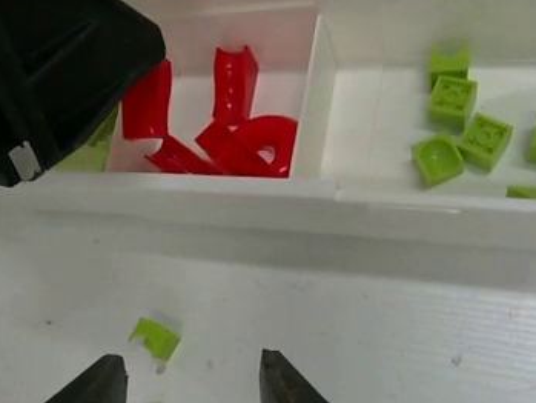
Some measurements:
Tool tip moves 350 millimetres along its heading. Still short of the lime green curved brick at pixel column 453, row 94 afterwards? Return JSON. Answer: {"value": false}
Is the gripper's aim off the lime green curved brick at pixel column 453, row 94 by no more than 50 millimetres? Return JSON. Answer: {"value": false}
